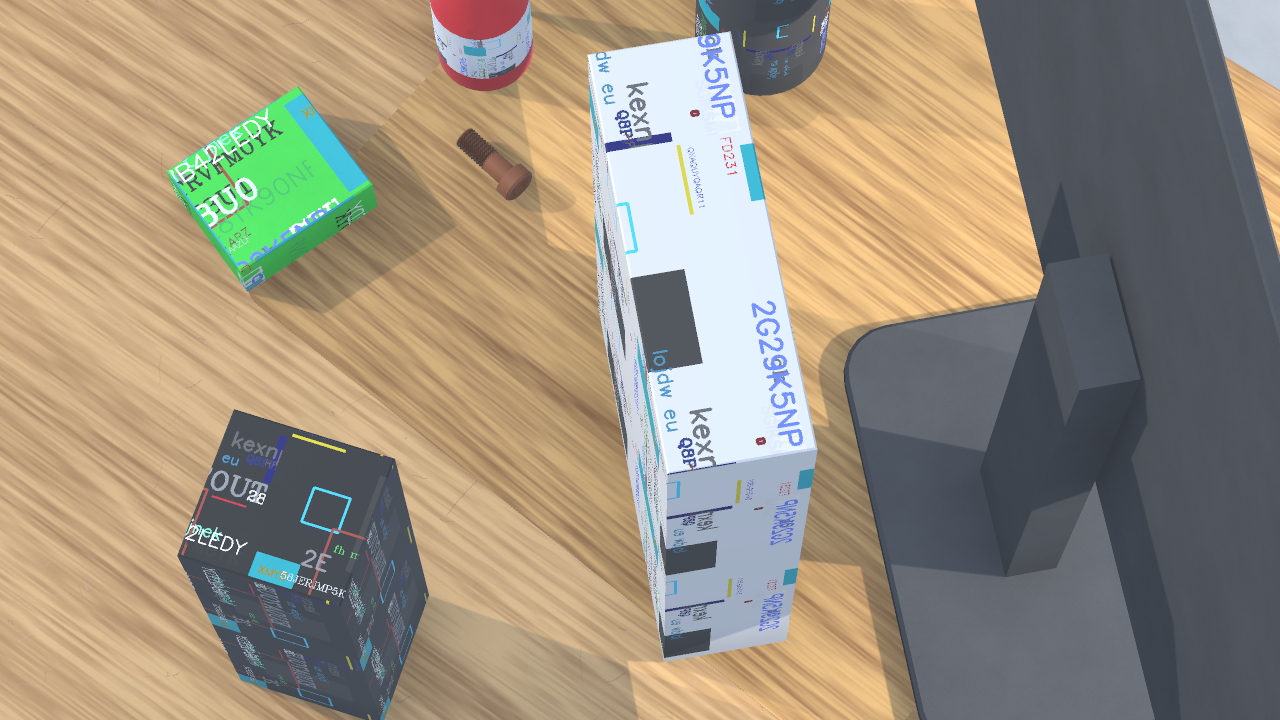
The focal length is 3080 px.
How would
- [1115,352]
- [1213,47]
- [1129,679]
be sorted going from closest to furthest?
[1213,47]
[1115,352]
[1129,679]

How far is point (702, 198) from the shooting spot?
1235mm

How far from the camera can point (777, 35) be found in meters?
1.502

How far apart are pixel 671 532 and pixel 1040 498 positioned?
0.186m

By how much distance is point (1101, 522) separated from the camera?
1.485 metres

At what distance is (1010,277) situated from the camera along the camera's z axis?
5.048 ft

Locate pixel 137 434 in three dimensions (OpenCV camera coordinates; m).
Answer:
(-0.247, 0.037, 1.512)

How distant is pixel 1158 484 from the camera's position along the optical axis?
1232 mm

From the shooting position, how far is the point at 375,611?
53.09 inches

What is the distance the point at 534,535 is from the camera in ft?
4.902

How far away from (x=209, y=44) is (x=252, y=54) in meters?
0.023

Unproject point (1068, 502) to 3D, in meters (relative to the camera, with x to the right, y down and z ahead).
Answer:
(0.191, 0.063, 1.373)

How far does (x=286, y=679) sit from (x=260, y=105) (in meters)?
0.313

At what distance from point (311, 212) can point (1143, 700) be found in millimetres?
467

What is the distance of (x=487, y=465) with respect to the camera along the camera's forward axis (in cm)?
150.6

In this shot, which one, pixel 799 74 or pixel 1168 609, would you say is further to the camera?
pixel 799 74

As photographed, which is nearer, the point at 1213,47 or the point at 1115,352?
the point at 1213,47

